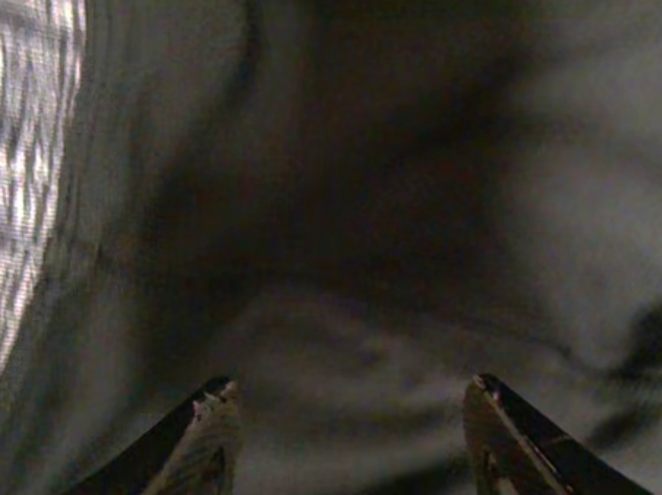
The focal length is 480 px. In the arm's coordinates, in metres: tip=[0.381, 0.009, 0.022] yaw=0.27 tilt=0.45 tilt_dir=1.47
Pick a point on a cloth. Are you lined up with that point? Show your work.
Cloth: pixel (427, 175)
Going straight down, the gripper lands at: (330, 353)
Offset right in the image ≈ 0.026 m
Offset up in the image ≈ 0.048 m
Image right, in the arm's axes = (cos(yaw), sin(yaw)) = (cos(0.27), sin(0.27)) = (0.964, 0.267)
Image up, in the arm's axes = (-sin(yaw), cos(yaw)) = (-0.267, 0.964)
Move = offset right * image right + offset up * image up = 0.026 * (0.964, 0.267) + 0.048 * (-0.267, 0.964) = (0.012, 0.053) m
Goal = tip + move = (0.381, 0.009) + (0.012, 0.053) = (0.393, 0.062) m
Length of the move = sqrt(0.012^2 + 0.053^2) = 0.054 m
Lined up (within 0.02 m)? 0.054 >= 0.02, so no
